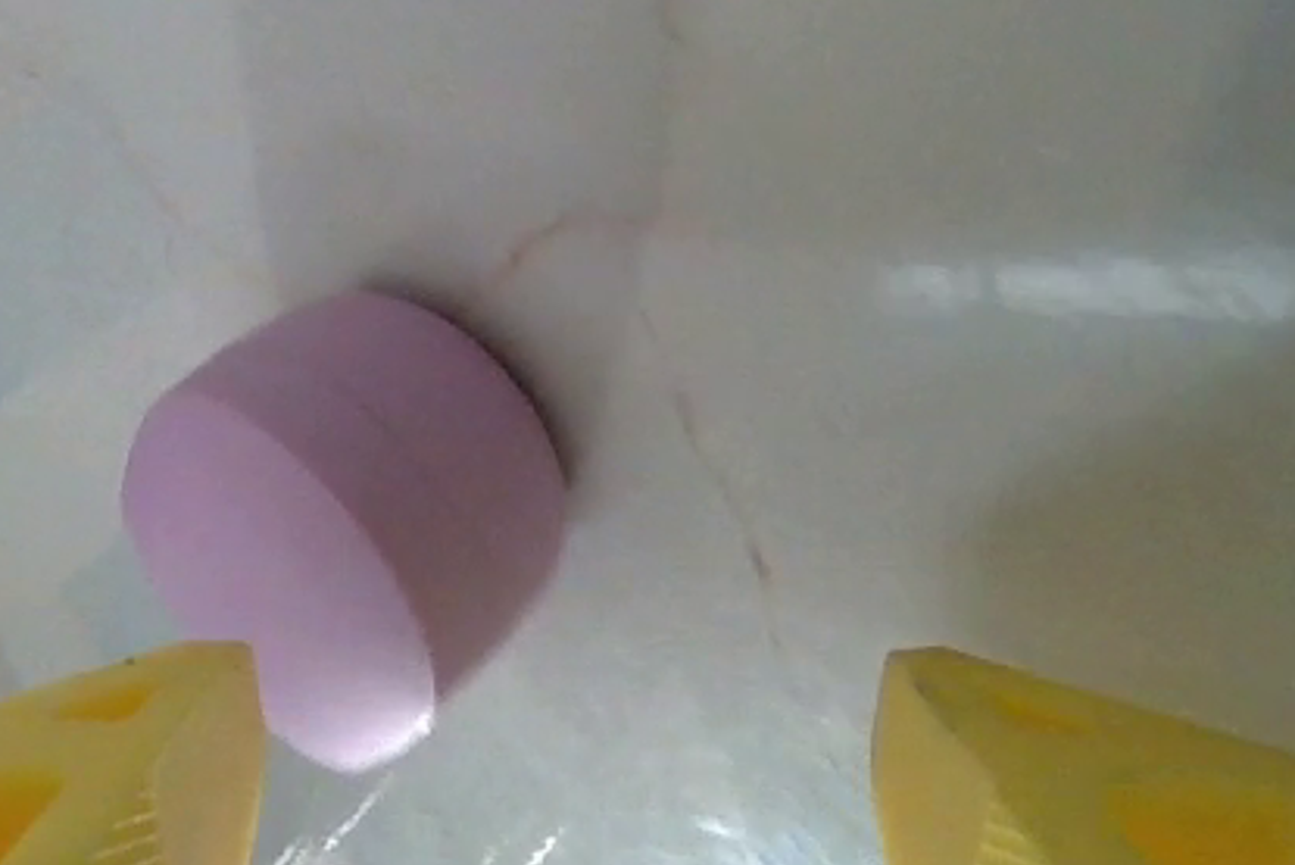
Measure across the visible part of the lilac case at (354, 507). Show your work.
True size ~ 3.6 cm
Endpoints: (217, 355), (489, 656)
Apparent size = sqrt((489 - 217)**2 + (656 - 355)**2) = 406 px
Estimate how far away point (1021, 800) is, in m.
0.068
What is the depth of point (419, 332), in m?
0.113
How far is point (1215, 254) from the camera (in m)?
0.068
